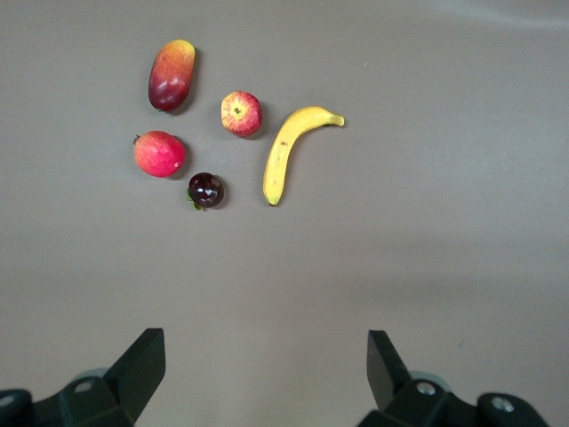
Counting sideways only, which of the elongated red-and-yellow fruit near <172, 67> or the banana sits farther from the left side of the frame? the banana
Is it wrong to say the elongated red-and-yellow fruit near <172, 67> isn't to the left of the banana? yes
